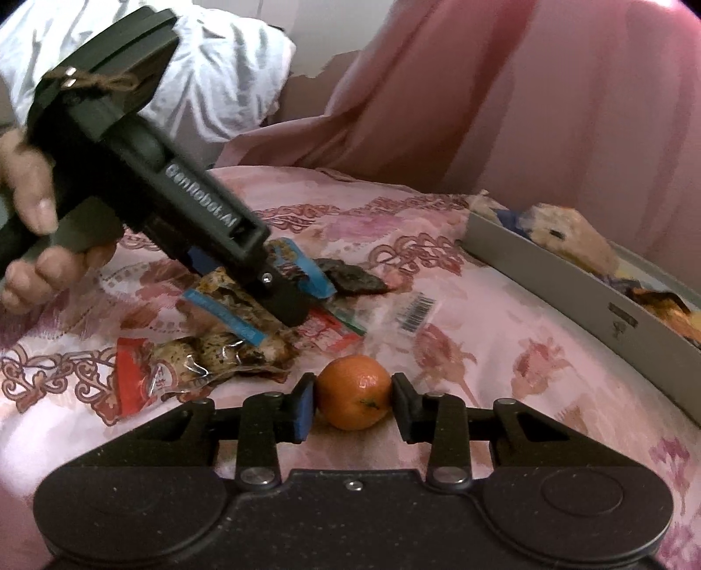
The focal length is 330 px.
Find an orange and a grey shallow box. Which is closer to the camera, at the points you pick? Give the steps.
Orange: at (354, 388), depth ≈ 12.3 cm
Grey shallow box: at (580, 291), depth ≈ 18.0 cm
Compare the depths: 12.3 < 18.0
Closer: orange
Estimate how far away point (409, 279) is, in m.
0.217
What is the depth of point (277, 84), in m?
0.513
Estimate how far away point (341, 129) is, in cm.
49.7
